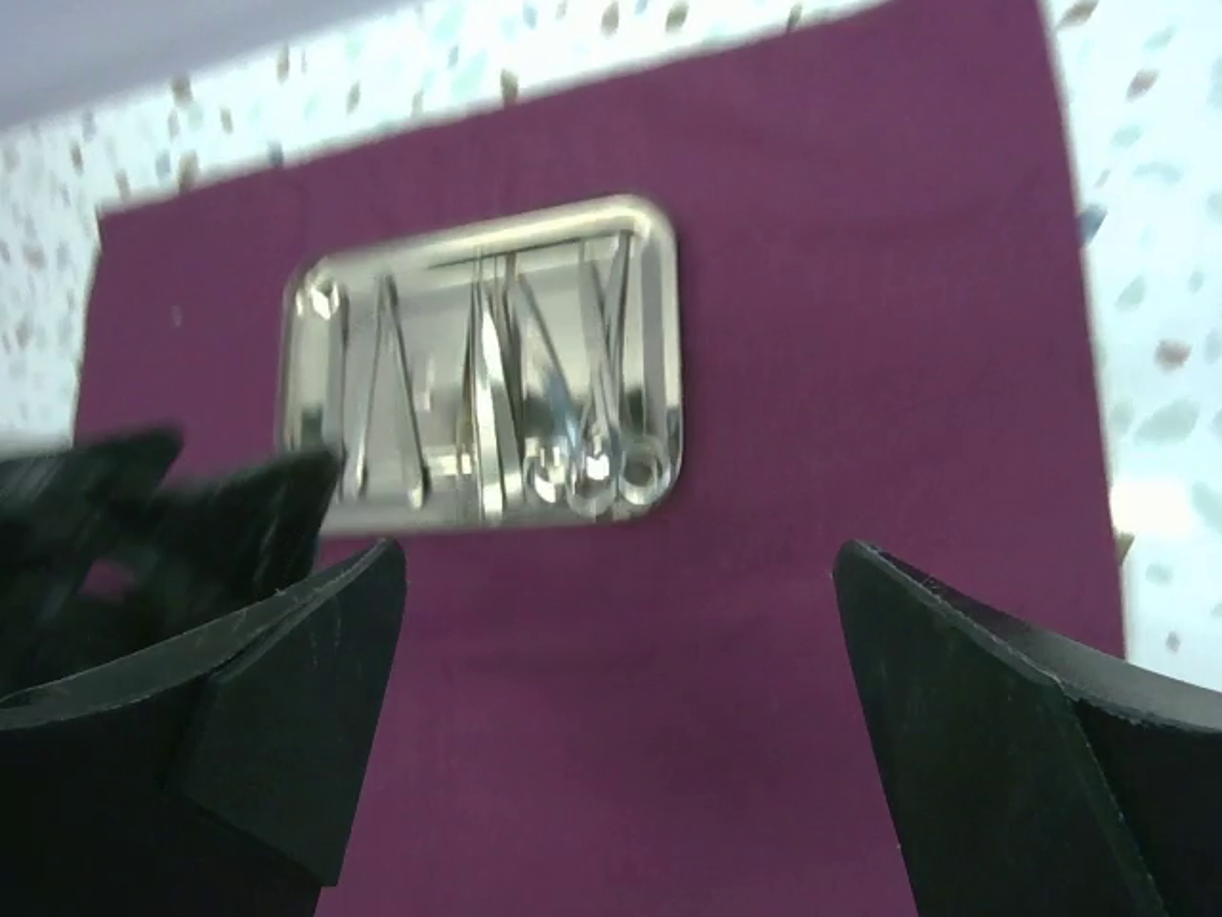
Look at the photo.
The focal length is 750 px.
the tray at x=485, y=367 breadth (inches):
7
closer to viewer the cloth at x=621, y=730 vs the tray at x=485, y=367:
cloth
